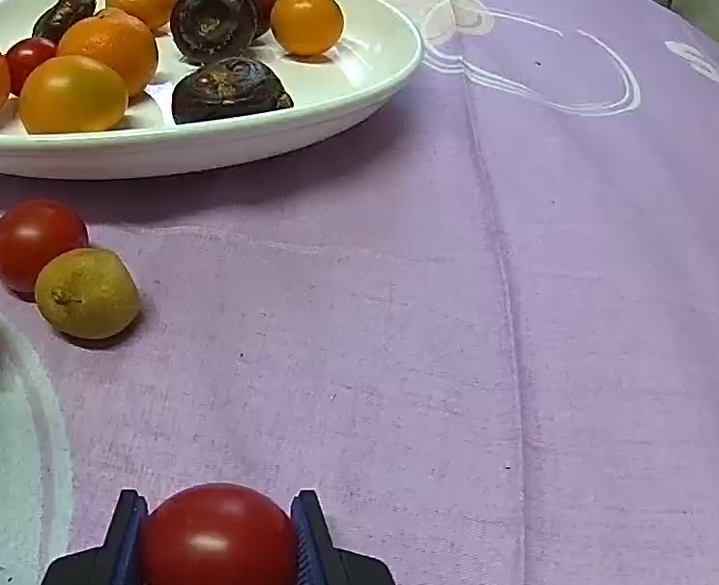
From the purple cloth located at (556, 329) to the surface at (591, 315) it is 17 mm.
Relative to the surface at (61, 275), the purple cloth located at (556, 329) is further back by 38 mm.
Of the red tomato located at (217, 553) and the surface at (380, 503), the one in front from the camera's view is the red tomato located at (217, 553).
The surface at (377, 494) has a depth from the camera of 135 mm.
